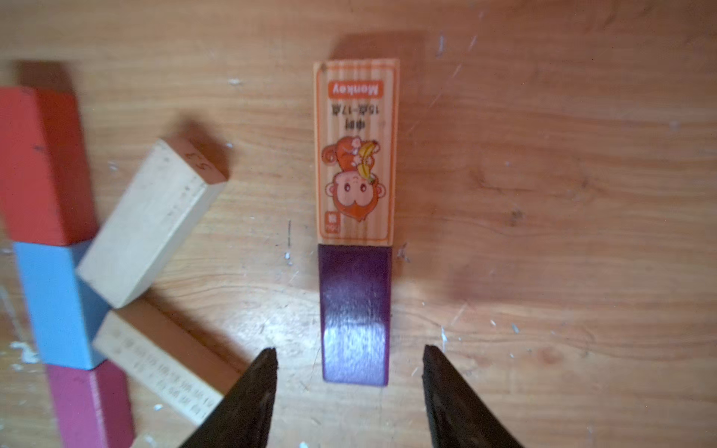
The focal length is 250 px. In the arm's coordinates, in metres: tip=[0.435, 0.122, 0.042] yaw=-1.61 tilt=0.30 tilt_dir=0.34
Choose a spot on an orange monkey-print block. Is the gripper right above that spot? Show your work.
Orange monkey-print block: pixel (356, 151)
Where the gripper would land: (354, 349)
Offset right in the picture ≈ 0.000 m
Offset up in the picture ≈ 0.073 m
Picture right, in the arm's axes = (cos(yaw), sin(yaw)) = (cos(-1.61), sin(-1.61)) = (-0.039, -0.999)
Picture up, in the arm's axes = (-sin(yaw), cos(yaw)) = (0.999, -0.039)
Move = offset right · picture right + offset up · picture up = 0.000 · (-0.039, -0.999) + 0.073 · (0.999, -0.039) = (0.073, -0.003) m
New position = tip + move = (0.435, 0.122) + (0.073, -0.003) = (0.508, 0.119) m
Distance to move = √(0.073² + (-0.003)²) = 0.073 m
Lined up (within 0.02 m)? 0.073 ≥ 0.02, so no
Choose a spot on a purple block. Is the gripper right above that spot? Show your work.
Purple block: pixel (355, 310)
Where the gripper would land: (354, 349)
Offset right in the picture ≈ 0.000 m
Offset up in the picture ≈ 0.016 m
Picture right, in the arm's axes = (cos(yaw), sin(yaw)) = (cos(-1.61), sin(-1.61)) = (-0.039, -0.999)
Picture up, in the arm's axes = (-sin(yaw), cos(yaw)) = (0.999, -0.039)
Move = offset right · picture right + offset up · picture up = 0.000 · (-0.039, -0.999) + 0.016 · (0.999, -0.039) = (0.016, -0.001) m
New position = tip + move = (0.435, 0.122) + (0.016, -0.001) = (0.451, 0.121) m
Distance to move = √(0.016² + (-0.001)²) = 0.016 m
Lined up (within 0.02 m)? 0.016 < 0.02, so yes
